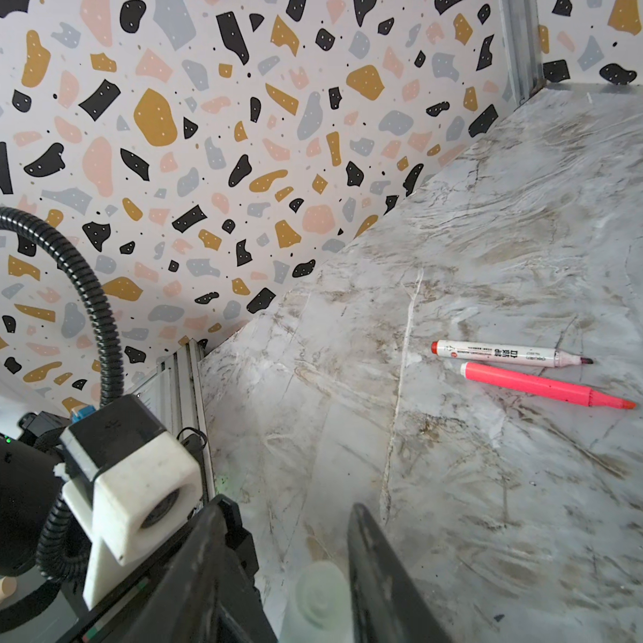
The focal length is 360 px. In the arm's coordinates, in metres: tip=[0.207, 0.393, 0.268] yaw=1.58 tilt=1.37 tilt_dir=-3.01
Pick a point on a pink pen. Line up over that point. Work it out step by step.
Pink pen: pixel (577, 394)
Spot straight below the gripper: below the image
Error right in the image ≈ 0.138 m
Error up in the image ≈ 0.142 m
Image right, in the arm's axes = (cos(yaw), sin(yaw)) = (cos(1.58), sin(1.58)) = (-0.009, 1.000)
Image up, in the arm's axes = (-sin(yaw), cos(yaw)) = (-1.000, -0.009)
Move = error right * image right + error up * image up = 0.138 * (-0.009, 1.000) + 0.142 * (-1.000, -0.009) = (-0.143, 0.137) m
New position = tip + move = (0.207, 0.393) + (-0.143, 0.137) = (0.064, 0.530) m
Distance to move = sqrt((-0.143)^2 + 0.137^2) = 0.198 m
Already lined up (within 0.02 m)? 0.198 >= 0.02, so no
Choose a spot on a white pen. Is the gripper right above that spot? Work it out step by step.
White pen: pixel (505, 353)
Spot straight below the gripper: below the image
Error right in the image ≈ 0.110 m
Error up in the image ≈ 0.196 m
Image right, in the arm's axes = (cos(yaw), sin(yaw)) = (cos(1.58), sin(1.58)) = (-0.009, 1.000)
Image up, in the arm's axes = (-sin(yaw), cos(yaw)) = (-1.000, -0.009)
Move = error right * image right + error up * image up = 0.110 * (-0.009, 1.000) + 0.196 * (-1.000, -0.009) = (-0.197, 0.108) m
New position = tip + move = (0.207, 0.393) + (-0.197, 0.108) = (0.010, 0.501) m
Distance to move = sqrt((-0.197)^2 + 0.108^2) = 0.225 m
Lined up (within 0.02 m)? 0.225 >= 0.02, so no
